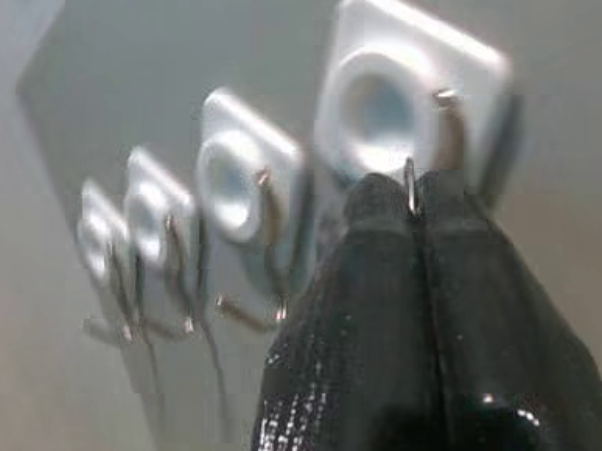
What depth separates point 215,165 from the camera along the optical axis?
0.18m

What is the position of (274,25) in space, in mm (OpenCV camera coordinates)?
(-6, -47, 145)

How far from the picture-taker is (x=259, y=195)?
0.550 ft

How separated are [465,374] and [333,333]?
0.044 feet

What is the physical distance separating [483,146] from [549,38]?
23 millimetres

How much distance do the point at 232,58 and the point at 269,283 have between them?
0.210ft

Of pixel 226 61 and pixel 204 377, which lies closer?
pixel 226 61

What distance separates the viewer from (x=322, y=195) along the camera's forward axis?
15.3 cm

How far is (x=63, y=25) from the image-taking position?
0.25 metres

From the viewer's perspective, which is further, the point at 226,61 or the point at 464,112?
the point at 226,61

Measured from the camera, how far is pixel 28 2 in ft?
0.89

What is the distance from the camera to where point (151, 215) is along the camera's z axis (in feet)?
0.73

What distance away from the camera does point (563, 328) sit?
65mm

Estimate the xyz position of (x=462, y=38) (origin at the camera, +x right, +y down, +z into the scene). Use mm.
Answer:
(28, -32, 105)

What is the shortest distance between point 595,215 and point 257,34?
0.09 m

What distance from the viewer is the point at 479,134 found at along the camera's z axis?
0.11 m

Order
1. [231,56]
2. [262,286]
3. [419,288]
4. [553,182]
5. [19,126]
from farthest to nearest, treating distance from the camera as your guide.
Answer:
1. [19,126]
2. [262,286]
3. [231,56]
4. [553,182]
5. [419,288]

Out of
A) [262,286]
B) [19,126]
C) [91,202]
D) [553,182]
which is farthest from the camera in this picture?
[19,126]

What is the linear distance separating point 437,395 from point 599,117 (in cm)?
5.5

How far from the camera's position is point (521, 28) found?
96 millimetres

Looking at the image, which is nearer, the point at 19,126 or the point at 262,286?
the point at 262,286

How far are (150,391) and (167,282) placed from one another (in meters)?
0.08

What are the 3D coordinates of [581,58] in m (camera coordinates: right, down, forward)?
(0.042, -0.025, 0.090)
